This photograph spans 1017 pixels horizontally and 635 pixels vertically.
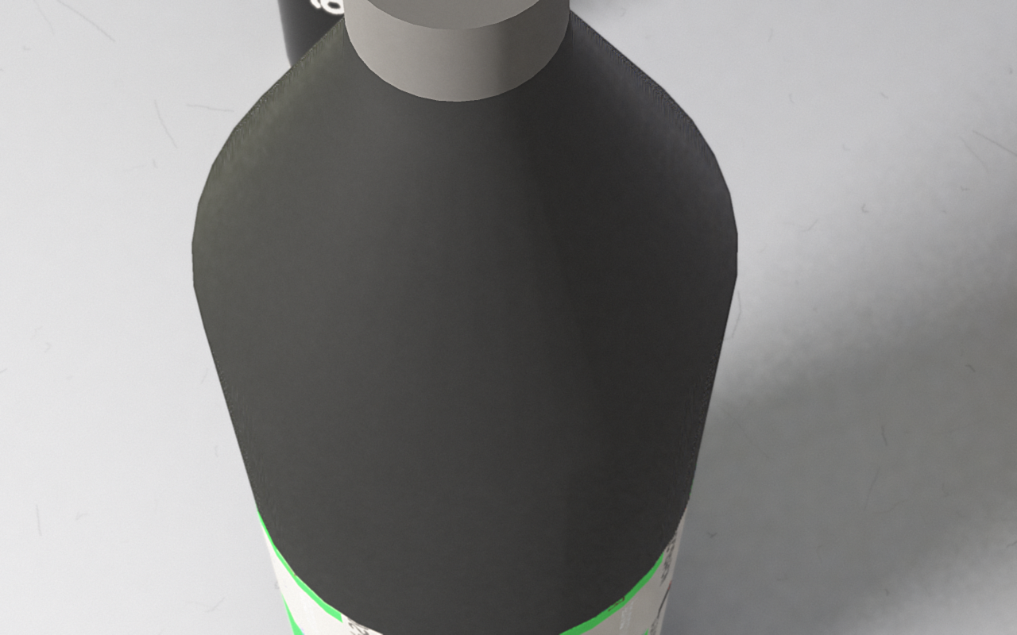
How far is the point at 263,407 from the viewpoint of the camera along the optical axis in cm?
30.6

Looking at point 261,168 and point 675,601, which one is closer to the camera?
point 261,168

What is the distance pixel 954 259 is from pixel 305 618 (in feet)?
0.864

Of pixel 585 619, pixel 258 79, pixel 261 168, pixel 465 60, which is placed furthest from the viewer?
pixel 258 79

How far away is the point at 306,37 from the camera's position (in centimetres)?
56.8

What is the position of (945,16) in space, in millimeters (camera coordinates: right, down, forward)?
(137, -94, 625)

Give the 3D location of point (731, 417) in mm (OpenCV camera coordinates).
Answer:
(63, 28, 562)

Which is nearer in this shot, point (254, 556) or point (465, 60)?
point (465, 60)

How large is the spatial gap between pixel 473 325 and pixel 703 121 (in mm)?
336

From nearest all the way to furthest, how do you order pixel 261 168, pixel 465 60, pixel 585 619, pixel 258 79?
pixel 465 60
pixel 261 168
pixel 585 619
pixel 258 79

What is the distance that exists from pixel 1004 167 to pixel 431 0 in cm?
38.7

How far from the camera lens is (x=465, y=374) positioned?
28.8 cm

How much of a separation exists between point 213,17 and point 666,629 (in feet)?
0.790

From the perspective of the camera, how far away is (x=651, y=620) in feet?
1.369

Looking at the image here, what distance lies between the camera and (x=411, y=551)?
32.6cm

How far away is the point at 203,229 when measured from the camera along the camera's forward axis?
316 millimetres

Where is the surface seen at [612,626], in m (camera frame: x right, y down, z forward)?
(0.020, 0.060, 0.386)

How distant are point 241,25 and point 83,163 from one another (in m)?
0.068

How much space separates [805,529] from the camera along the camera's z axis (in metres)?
0.546

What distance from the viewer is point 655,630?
0.433 meters

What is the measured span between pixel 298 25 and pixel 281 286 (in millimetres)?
284

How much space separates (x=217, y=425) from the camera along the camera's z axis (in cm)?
56.0

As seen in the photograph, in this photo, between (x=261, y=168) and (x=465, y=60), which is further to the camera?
(x=261, y=168)
